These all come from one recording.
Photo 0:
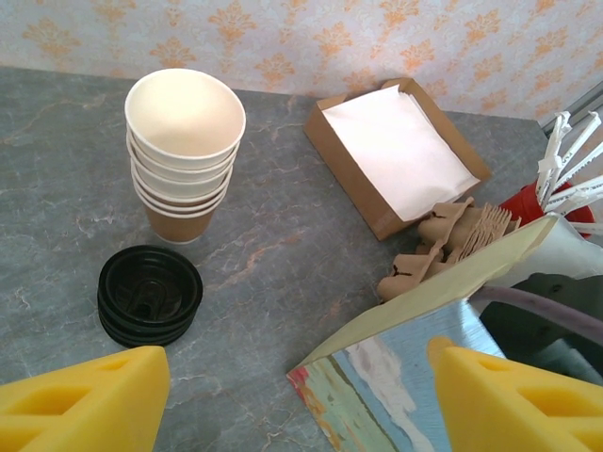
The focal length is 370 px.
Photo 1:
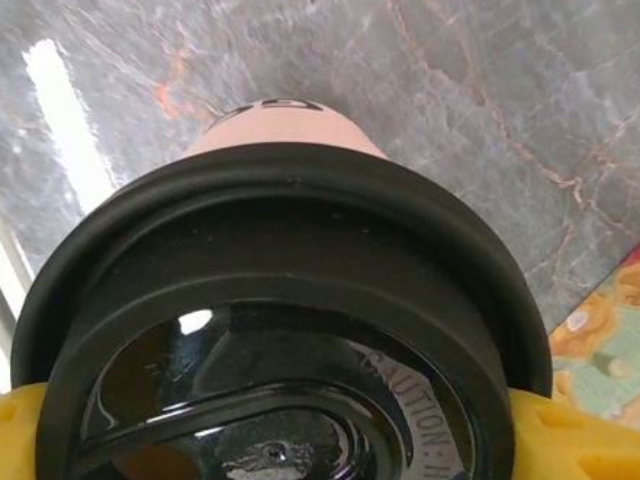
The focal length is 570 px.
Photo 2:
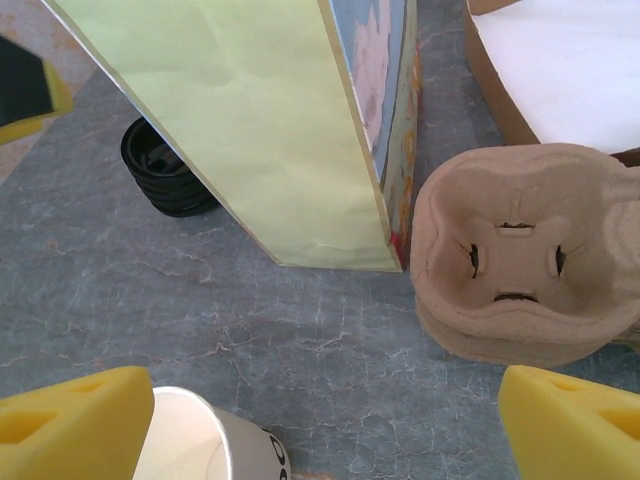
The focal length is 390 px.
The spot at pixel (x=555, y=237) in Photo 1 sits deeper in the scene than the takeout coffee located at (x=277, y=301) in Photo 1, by 0.189m.
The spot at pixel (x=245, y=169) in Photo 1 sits 0.078m from the camera.
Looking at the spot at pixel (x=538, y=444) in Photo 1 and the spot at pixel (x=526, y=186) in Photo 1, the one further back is the spot at pixel (x=526, y=186) in Photo 1.
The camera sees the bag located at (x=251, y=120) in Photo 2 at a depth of 0.189m.
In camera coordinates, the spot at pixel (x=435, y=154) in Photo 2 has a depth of 0.356m.
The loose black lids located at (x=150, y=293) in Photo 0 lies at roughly 0.342m from the camera.
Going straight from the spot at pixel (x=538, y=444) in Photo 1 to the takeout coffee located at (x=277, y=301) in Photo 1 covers 0.040m.
